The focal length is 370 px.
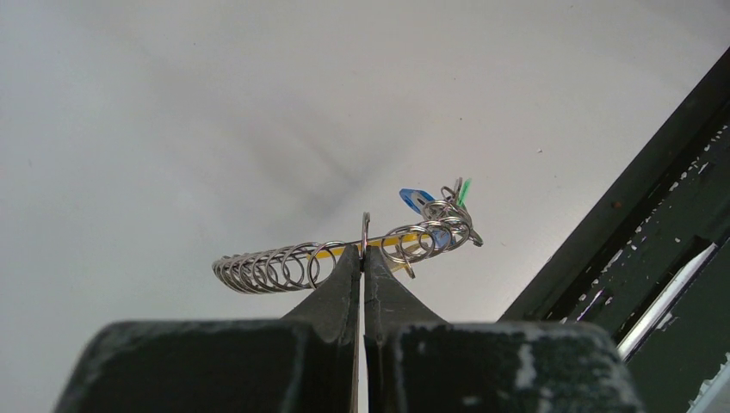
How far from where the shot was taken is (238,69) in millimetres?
381

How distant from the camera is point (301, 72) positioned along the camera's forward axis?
0.376 m

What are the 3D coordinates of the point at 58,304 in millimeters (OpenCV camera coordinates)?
(-302, 92, 358)

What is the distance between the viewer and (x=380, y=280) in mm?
104

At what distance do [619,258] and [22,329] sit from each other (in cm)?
56.4

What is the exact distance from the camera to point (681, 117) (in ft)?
1.146

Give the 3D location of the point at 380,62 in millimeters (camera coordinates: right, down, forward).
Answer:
(12, -148, 372)

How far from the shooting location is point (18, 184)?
0.379 m

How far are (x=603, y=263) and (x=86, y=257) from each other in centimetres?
49.1

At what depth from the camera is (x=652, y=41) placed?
358 mm

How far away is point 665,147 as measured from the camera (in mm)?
347

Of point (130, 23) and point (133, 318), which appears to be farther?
point (130, 23)

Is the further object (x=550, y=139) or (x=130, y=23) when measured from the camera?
(x=130, y=23)

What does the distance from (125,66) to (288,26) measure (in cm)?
18.0

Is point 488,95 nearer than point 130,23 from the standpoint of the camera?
Yes

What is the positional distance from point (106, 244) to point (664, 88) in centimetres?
56.2

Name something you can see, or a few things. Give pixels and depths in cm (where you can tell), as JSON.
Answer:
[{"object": "blue tag", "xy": [416, 199]}, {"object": "keyring", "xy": [269, 270]}, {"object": "green tag", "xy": [464, 190], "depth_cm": 34.4}]

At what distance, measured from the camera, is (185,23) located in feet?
1.289
